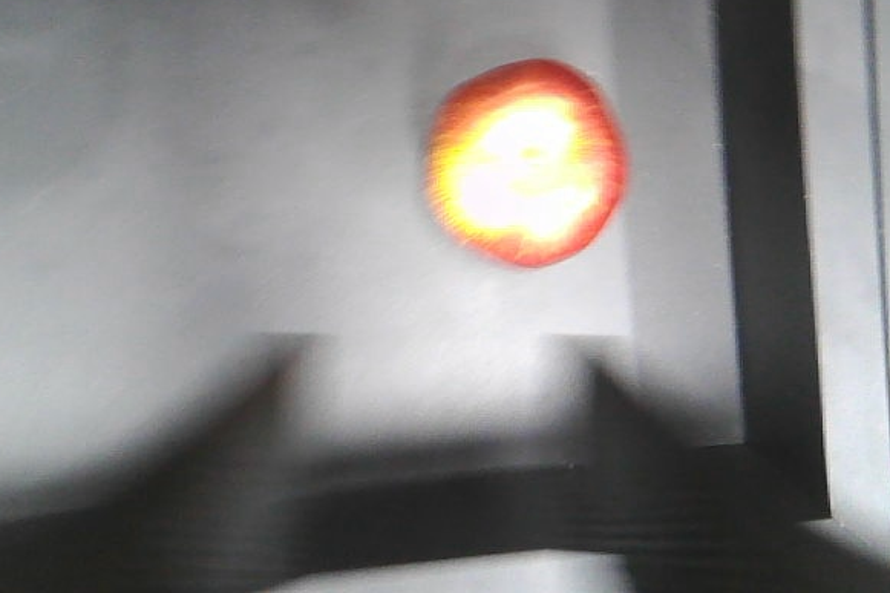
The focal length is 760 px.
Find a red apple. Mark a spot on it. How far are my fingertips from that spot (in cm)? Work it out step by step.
Where the fingertips would meet: at (449, 405), depth ~ 12.0 cm
Red apple: at (527, 163), depth ~ 26.0 cm
Ahead = object depth - fingertip depth = 26.0 - 12.0 = 14.0 cm
Right of the fingertips ~ 2.7 cm
Down from the fingertips ~ -4.8 cm
Straight-line distance = sqrt(ahead**2 + right**2 + down**2) = sqrt(14.0**2 + 2.7**2 + (-4.8)**2) = 15.0 cm
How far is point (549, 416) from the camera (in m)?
0.34
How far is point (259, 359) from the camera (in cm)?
33.1
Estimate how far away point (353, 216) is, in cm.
33.4
